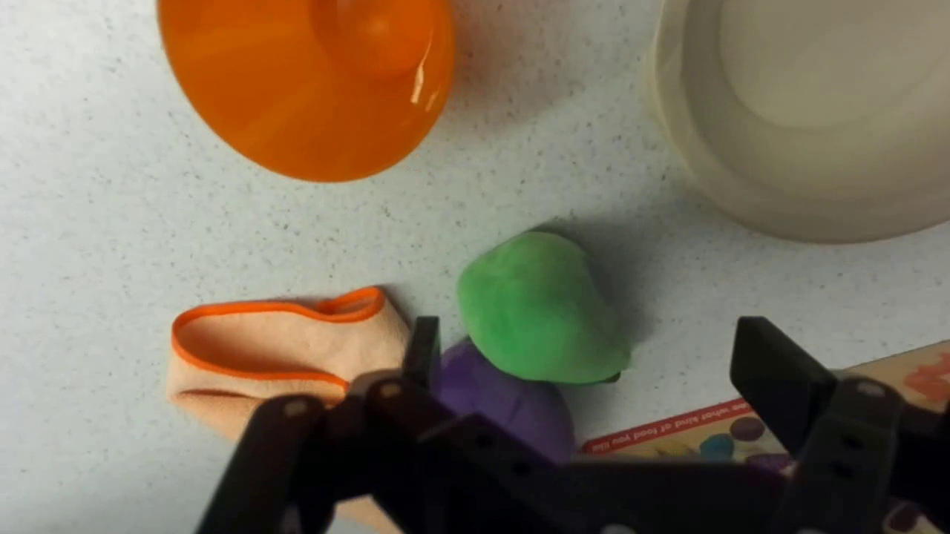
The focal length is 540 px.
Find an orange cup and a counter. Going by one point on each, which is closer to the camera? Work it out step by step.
Orange cup: pixel (309, 89), depth ≈ 19.9 cm
Counter: pixel (134, 245), depth ≈ 26.9 cm
Depths: 19.9 < 26.9
Answer: orange cup
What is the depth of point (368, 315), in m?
0.256
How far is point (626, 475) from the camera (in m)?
0.092
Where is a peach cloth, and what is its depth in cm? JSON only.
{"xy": [289, 345], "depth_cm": 28.9}
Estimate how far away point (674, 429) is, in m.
0.306
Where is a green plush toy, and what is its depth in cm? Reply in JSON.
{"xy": [542, 308], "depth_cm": 21.4}
